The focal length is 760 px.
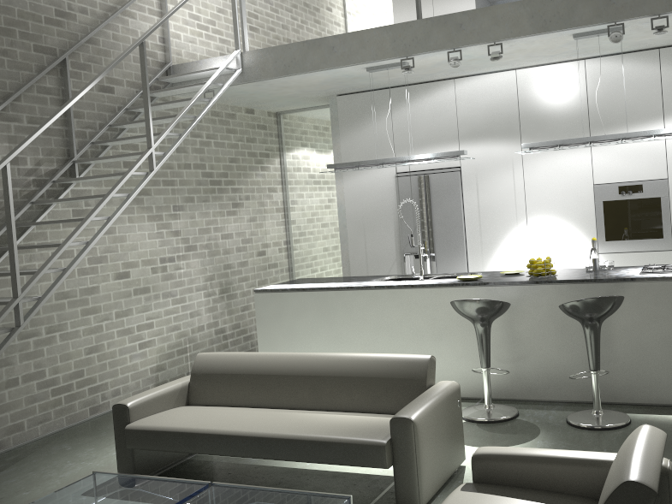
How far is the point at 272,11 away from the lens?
989 centimetres

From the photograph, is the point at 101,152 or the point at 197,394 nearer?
the point at 197,394

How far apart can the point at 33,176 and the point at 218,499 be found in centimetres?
364

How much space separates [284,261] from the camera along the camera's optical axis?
9.88 metres

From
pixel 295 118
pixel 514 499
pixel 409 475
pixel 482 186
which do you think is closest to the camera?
pixel 514 499

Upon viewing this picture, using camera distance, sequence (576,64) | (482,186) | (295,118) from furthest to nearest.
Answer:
(295,118), (482,186), (576,64)

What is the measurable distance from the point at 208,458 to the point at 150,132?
2.66 m

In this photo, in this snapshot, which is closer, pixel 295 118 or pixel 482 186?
pixel 482 186

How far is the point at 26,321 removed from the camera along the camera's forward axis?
510 centimetres

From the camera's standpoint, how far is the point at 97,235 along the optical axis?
5.72 meters

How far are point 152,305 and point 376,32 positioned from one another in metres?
3.41

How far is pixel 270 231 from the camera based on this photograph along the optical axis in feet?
31.6

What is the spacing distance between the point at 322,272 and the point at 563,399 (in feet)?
14.3

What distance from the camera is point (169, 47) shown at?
25.8ft

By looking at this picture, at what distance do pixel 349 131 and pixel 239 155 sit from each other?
1.38 meters

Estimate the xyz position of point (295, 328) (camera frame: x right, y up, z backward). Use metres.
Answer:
(-0.37, -0.70, -7.03)

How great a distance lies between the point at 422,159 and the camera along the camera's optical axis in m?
6.97

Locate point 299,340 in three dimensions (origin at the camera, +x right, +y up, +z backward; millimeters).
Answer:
(-336, -817, -7031)

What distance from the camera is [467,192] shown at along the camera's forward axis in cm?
814

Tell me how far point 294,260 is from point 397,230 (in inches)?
74.5

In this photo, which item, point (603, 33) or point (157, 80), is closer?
point (603, 33)

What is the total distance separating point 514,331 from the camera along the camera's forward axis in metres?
6.12

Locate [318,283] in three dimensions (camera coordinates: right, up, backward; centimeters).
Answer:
(-16, -30, -725)
